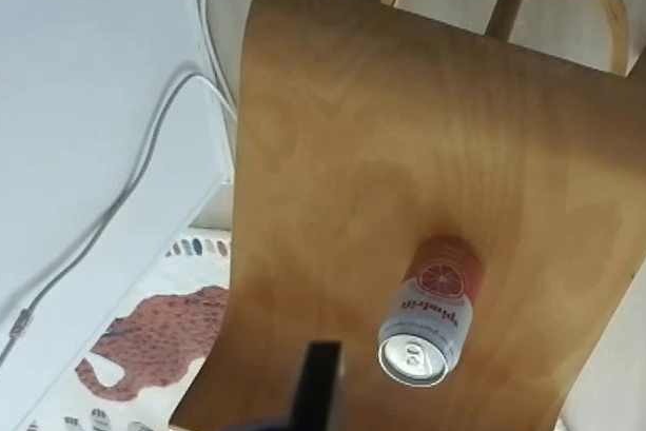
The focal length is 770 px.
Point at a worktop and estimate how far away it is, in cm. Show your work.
Position in the image: (355, 134)
Endpoints: (234, 194), (610, 318)
Apparent size = √((610 − 234)² + (318 − 194)²) = 396 px
Physical size ≈ 34.3 cm
Distance from the camera = focal length × physical size ÷ apparent size = 770 × 34.3 ÷ 396 = 66.7 cm
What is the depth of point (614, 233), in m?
0.617
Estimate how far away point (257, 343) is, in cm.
76.3
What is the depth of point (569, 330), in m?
0.693
